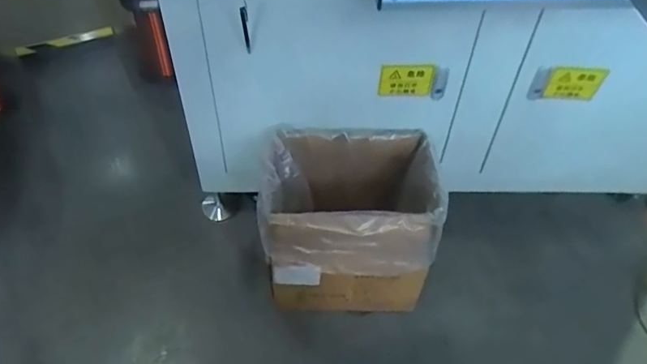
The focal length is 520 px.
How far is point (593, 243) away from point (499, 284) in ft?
0.841

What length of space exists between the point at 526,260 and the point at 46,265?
1270mm

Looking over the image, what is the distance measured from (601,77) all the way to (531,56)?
15.9 centimetres

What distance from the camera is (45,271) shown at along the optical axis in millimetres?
1319

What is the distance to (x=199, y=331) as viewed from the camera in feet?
4.662

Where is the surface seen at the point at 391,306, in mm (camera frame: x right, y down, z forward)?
(155, 288, 1217)

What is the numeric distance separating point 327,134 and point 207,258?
1.763 ft

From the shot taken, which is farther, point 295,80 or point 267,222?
point 295,80

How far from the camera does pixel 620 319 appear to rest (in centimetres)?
122.3

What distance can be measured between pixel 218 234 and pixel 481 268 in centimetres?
72.5

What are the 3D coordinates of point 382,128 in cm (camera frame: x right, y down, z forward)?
(13.4, -12.3, 121.5)

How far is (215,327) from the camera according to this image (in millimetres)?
1424

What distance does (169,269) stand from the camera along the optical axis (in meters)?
1.453

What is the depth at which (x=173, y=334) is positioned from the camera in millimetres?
1402

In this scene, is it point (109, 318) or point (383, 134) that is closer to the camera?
point (383, 134)

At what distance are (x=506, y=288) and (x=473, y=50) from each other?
0.731m

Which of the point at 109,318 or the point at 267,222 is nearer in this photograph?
the point at 267,222

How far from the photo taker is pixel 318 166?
1229 mm

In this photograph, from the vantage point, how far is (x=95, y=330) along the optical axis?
4.358 feet

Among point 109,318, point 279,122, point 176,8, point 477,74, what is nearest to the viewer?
point 176,8

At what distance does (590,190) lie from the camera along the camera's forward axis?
1.350m

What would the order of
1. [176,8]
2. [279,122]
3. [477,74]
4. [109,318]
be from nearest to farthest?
[176,8], [477,74], [279,122], [109,318]

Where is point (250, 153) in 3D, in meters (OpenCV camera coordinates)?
(-0.179, -0.069, 1.262)
